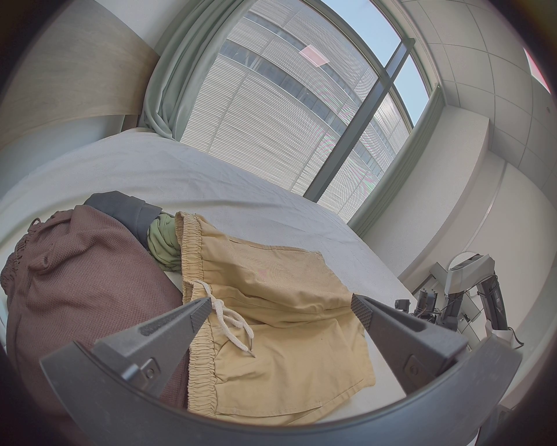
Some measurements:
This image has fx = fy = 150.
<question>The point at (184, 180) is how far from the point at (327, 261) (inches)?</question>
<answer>23.3in</answer>
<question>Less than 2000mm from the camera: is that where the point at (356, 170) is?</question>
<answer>yep</answer>
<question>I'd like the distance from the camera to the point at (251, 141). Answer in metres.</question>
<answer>1.104m</answer>
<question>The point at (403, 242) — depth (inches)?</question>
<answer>62.4in</answer>
